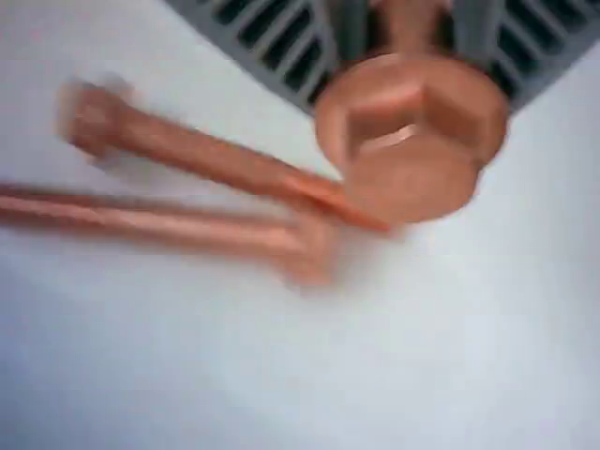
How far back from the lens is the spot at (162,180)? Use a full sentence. The depth of the spot at (162,180) is 20.5 cm.
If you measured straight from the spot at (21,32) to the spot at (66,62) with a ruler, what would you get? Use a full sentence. The real-world distance between the spot at (21,32) and the spot at (66,62) is approximately 2.2 cm.
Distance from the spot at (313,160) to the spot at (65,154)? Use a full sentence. The distance of the spot at (65,154) from the spot at (313,160) is about 11.8 cm.
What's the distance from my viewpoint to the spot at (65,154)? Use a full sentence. The spot at (65,154) has a depth from the camera of 20.3 cm.
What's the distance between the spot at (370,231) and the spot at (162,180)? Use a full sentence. The segment joining the spot at (370,231) and the spot at (162,180) has a length of 10.5 cm.
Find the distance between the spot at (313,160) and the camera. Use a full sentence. From where the picture was taken, the spot at (313,160) is about 19.9 cm away.
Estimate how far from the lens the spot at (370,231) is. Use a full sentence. Looking through the camera, the spot at (370,231) is about 21.2 cm away.
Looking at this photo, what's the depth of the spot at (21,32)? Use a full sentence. In camera coordinates, the spot at (21,32) has a depth of 18.3 cm.
